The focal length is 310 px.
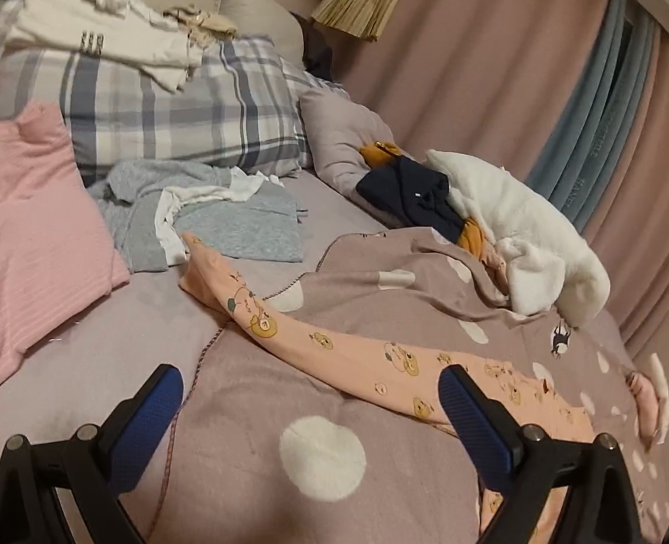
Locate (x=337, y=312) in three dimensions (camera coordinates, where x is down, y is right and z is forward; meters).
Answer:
(0.044, 0.003, 0.334)

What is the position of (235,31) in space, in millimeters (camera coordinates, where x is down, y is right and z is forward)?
(-491, -189, 455)

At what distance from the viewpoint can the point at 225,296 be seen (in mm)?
230

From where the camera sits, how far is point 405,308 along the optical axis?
0.41 meters

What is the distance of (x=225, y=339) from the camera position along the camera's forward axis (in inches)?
9.24

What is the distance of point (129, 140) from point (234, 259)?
196mm

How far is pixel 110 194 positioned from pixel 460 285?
1.756ft

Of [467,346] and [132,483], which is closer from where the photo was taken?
[132,483]

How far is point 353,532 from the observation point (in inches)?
5.80

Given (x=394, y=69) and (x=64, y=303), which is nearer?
(x=64, y=303)

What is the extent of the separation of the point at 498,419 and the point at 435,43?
154.8 centimetres

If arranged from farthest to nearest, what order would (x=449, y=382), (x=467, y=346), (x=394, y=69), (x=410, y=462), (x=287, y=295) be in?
(x=394, y=69)
(x=467, y=346)
(x=287, y=295)
(x=410, y=462)
(x=449, y=382)

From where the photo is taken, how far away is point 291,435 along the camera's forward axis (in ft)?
0.64

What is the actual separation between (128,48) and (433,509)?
58.1 centimetres

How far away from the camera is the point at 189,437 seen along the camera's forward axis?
15.8 centimetres

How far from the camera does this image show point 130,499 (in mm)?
105

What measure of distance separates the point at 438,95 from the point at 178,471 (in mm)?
1513

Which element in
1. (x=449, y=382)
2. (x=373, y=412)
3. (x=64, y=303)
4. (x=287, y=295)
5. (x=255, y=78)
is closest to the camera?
(x=449, y=382)

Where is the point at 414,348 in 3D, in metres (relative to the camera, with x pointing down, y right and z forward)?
(0.089, 0.095, 0.346)

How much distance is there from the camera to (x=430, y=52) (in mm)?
1103

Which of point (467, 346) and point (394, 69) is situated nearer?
point (467, 346)

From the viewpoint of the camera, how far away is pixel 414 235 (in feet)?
1.96

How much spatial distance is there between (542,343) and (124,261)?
2.473 ft
